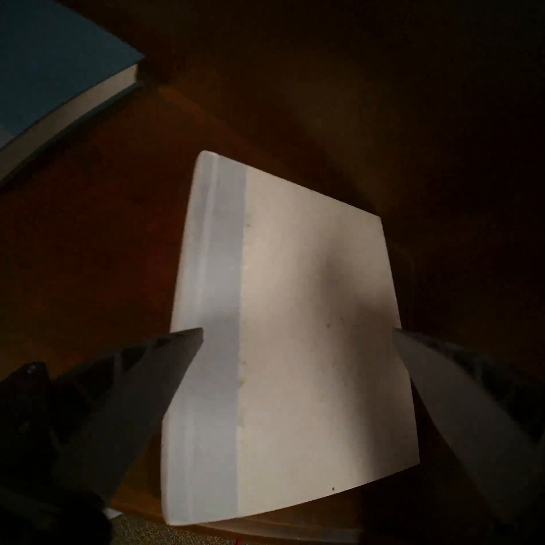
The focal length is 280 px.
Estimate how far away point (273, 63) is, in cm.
20.9
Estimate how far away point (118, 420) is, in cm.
6.1
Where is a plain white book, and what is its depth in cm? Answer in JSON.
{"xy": [293, 294], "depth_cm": 20.4}
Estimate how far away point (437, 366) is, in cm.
8.3
